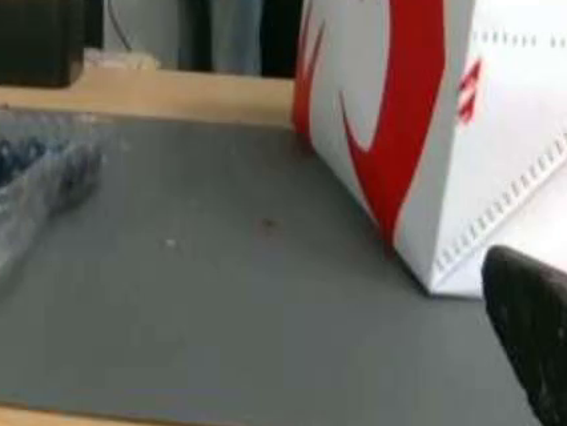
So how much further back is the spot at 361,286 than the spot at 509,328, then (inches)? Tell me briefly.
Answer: Close to 8.6 in.
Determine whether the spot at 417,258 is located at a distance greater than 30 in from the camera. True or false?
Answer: false
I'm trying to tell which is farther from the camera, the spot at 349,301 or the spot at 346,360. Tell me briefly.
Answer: Farther: the spot at 349,301
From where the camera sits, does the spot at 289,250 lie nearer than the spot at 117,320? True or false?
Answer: false
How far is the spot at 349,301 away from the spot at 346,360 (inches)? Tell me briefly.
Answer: Somewhere around 2.0 in.
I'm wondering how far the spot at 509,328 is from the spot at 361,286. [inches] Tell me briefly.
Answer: About 8.7 in.
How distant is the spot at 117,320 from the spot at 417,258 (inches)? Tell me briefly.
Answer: Close to 6.2 in.
